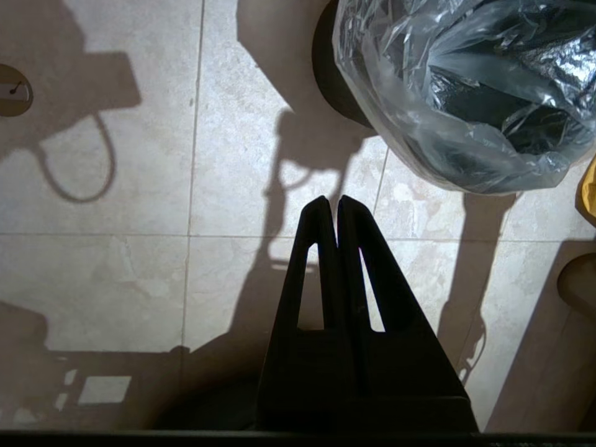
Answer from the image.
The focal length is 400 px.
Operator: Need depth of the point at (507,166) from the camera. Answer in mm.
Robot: About 338 mm.
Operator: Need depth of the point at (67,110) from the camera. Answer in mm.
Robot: About 496 mm.
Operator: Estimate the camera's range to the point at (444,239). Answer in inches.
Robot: It's roughly 30.3 in from the lens.
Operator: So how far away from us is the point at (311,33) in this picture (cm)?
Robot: The point at (311,33) sits about 56.2 cm away.
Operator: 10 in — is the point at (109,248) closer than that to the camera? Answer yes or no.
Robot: no
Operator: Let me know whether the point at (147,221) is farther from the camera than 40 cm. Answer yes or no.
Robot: yes
